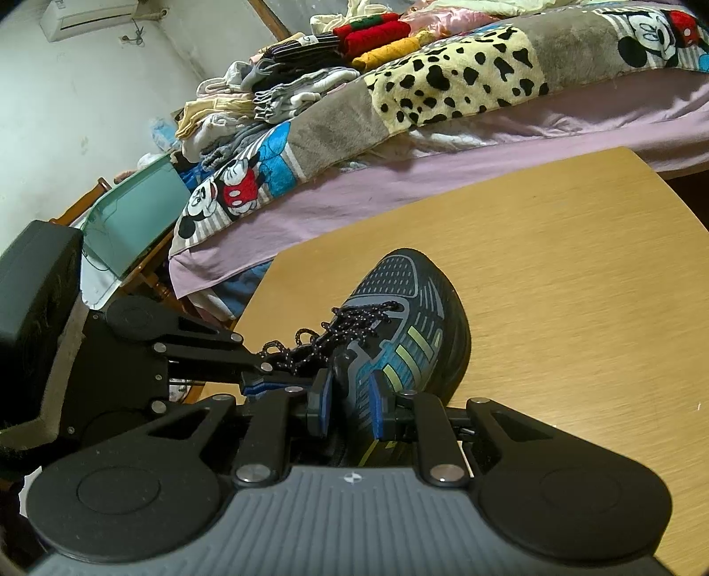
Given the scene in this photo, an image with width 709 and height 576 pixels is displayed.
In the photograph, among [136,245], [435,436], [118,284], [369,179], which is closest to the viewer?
[435,436]

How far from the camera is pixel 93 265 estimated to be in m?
1.15

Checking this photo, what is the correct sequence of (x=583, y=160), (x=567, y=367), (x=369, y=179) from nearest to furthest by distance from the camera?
(x=567, y=367), (x=583, y=160), (x=369, y=179)

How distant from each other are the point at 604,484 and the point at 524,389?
0.18m

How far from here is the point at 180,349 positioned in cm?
15.7

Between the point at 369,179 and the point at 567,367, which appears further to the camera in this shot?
the point at 369,179

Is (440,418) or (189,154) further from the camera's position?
(189,154)

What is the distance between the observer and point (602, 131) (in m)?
0.37

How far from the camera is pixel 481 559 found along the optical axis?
0.03 meters

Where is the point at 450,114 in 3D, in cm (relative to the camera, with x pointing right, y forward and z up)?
(16.3, 45.1, 29.6)

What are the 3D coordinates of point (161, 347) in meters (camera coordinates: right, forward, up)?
(-0.098, 0.151, -0.025)

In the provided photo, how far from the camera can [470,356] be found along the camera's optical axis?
0.25 meters

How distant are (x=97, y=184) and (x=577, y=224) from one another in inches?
76.88

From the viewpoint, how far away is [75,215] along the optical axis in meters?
1.15

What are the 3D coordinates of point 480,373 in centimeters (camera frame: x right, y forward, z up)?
(10.0, 23.5, -5.6)

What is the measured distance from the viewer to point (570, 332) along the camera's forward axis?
211 mm

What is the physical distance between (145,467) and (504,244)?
1.141 feet

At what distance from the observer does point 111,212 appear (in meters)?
0.99

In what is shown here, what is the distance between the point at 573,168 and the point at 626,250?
17.7 centimetres

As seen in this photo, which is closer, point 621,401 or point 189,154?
point 621,401

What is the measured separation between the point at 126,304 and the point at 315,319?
25.2 centimetres

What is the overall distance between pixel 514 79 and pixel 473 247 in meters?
0.31

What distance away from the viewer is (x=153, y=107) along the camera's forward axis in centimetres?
167.1
